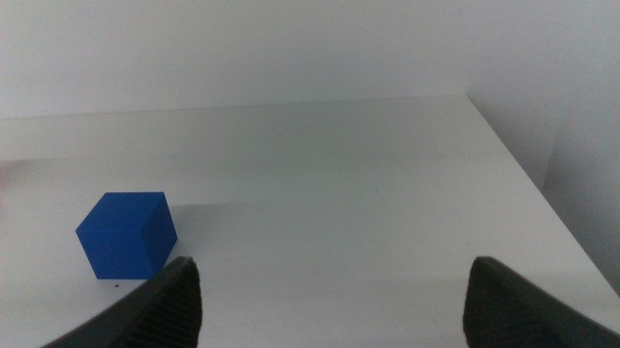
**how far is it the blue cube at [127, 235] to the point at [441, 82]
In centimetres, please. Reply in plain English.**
Measured point to point, the blue cube at [127, 235] and the point at [441, 82] are 47.2 cm apart.

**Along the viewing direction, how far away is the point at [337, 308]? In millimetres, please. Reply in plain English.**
Along the camera's viewing axis, the point at [337, 308] is 307 mm out.

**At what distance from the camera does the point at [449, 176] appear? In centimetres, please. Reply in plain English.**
From the lens, the point at [449, 176] is about 44.5 cm away.

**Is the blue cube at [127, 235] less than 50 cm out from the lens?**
Yes.

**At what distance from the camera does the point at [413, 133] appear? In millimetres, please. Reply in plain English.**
In this image, the depth of the point at [413, 133] is roughly 532 mm.

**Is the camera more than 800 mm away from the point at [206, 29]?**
No.

